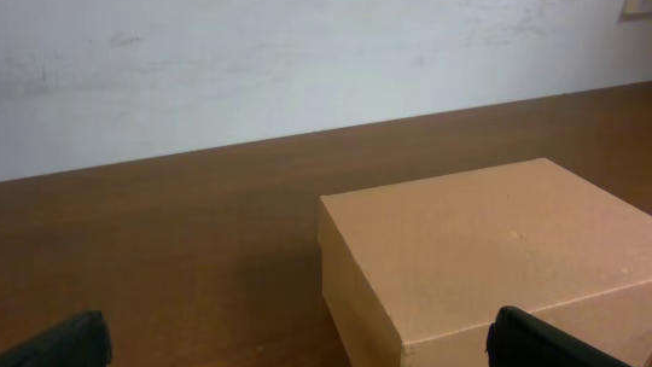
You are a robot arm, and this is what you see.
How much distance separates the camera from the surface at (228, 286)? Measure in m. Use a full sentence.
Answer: From the viewpoint of this photo, the surface at (228, 286) is 0.347 m away.
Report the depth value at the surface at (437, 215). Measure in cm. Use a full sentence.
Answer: From the viewpoint of this photo, the surface at (437, 215) is 26.3 cm away.
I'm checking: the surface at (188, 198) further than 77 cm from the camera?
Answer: no
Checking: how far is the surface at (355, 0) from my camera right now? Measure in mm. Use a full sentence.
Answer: The z-distance from the camera to the surface at (355, 0) is 583 mm.
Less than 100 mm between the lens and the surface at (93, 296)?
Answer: no
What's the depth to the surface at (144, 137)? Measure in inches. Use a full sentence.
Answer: Measured from the camera, the surface at (144, 137) is 22.4 in away.
